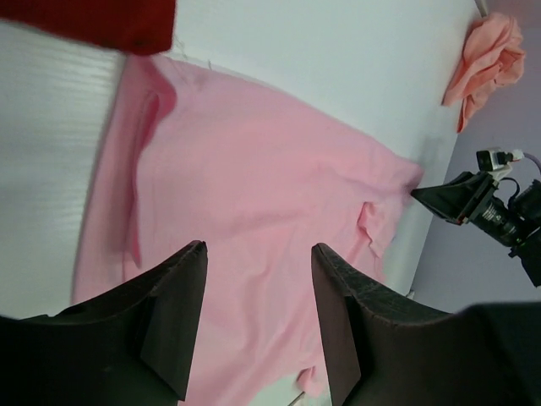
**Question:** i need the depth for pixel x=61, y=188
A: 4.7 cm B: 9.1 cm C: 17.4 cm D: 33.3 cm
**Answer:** C

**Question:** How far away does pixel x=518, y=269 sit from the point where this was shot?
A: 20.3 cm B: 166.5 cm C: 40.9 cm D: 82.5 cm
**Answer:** D

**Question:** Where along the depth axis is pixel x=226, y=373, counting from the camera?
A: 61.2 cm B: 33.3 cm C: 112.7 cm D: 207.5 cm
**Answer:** B

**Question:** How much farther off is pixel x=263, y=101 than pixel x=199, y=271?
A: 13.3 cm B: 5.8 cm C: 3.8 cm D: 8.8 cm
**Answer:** A

